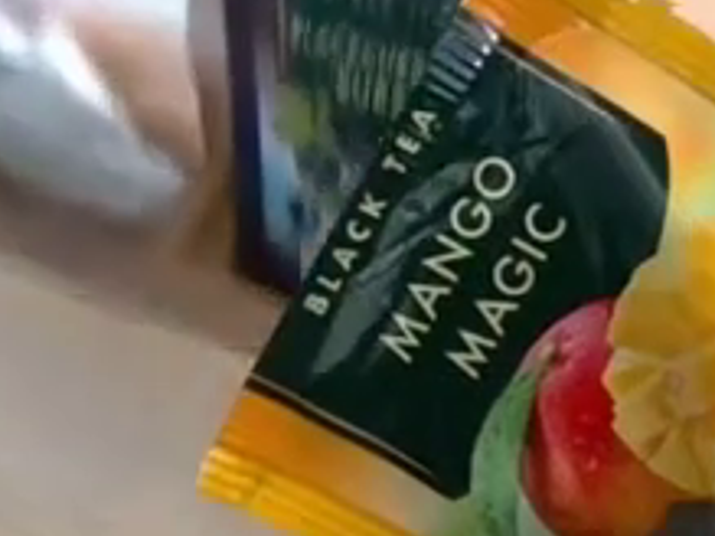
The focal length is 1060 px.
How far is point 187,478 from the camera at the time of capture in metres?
0.248

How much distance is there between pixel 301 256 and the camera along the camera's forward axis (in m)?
0.208

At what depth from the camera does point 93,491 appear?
25.4 centimetres

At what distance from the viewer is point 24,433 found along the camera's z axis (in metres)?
0.264

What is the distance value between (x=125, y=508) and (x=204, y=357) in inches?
1.46

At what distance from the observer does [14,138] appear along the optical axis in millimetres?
233

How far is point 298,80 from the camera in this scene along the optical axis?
20.0cm

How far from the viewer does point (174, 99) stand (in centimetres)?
21.5

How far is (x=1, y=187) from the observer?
24.3 centimetres

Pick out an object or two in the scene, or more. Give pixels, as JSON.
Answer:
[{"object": "orange mango tea sachet", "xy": [664, 312]}]

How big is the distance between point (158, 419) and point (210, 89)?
0.267 ft

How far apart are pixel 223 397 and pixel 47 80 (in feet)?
0.249

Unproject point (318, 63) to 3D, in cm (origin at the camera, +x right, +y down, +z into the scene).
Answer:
(-0.5, -3.5, 19.7)

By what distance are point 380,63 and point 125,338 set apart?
0.108 meters

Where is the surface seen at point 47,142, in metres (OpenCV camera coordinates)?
(-0.057, -0.024, 0.230)
